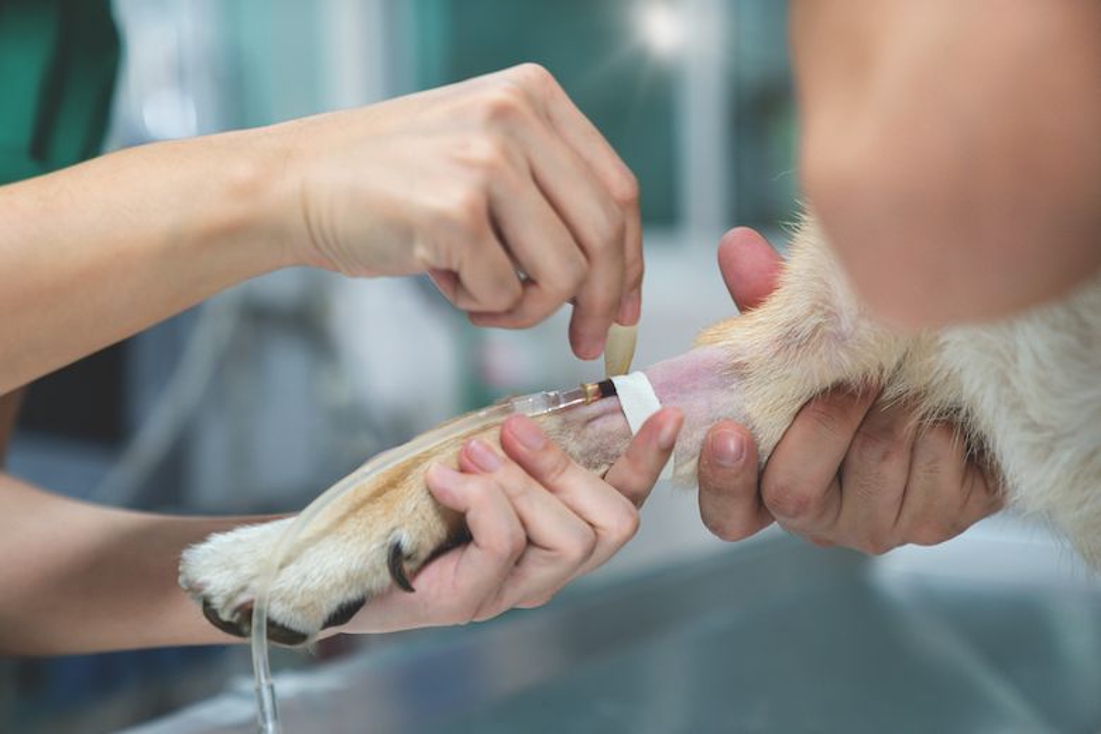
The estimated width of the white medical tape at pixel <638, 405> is 1.2 cm.
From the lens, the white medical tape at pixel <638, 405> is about 55.6 cm away.
